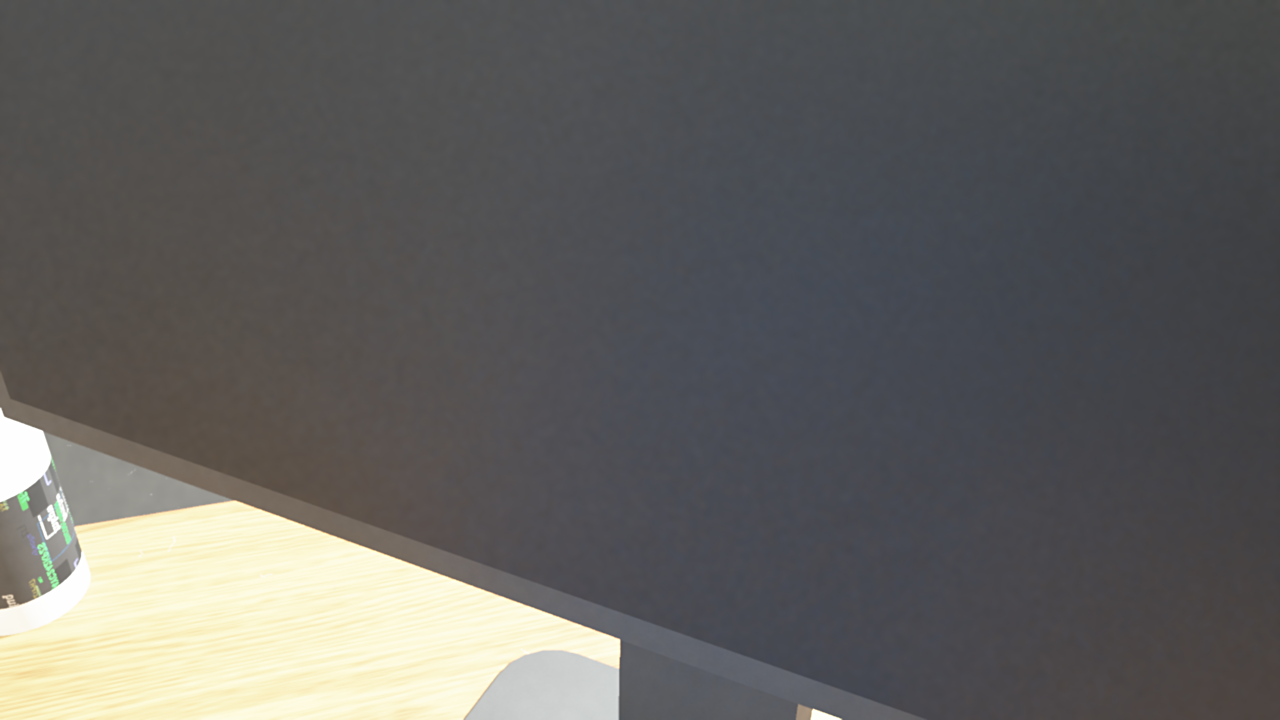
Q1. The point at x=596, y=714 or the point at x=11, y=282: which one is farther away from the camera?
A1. The point at x=596, y=714.

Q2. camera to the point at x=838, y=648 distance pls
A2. 25.0 centimeters.

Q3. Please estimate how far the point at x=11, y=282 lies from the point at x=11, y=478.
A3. 13.0 centimeters.

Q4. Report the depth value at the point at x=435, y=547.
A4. 29.9 centimeters.

